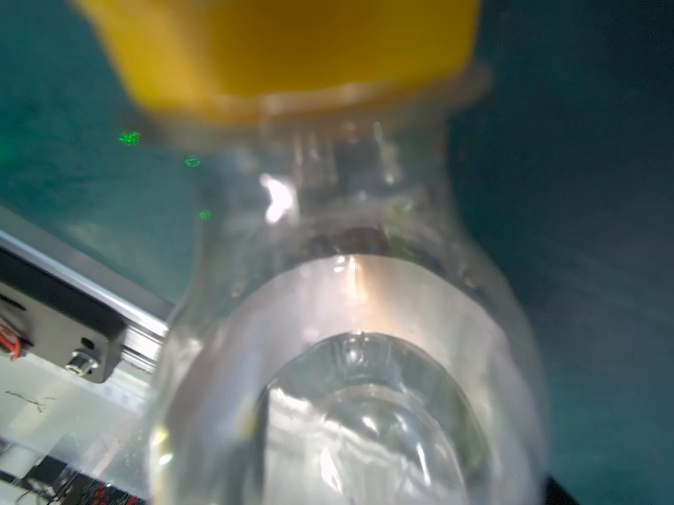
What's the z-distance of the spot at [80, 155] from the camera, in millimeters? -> 87 millimetres.
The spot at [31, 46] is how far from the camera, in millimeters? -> 69 millimetres.
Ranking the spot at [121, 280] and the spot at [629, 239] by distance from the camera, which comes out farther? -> The spot at [121, 280].
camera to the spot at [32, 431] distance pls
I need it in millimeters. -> 350 millimetres.
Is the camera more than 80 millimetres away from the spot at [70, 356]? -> Yes.
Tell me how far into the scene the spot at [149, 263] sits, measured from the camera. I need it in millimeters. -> 112 millimetres.
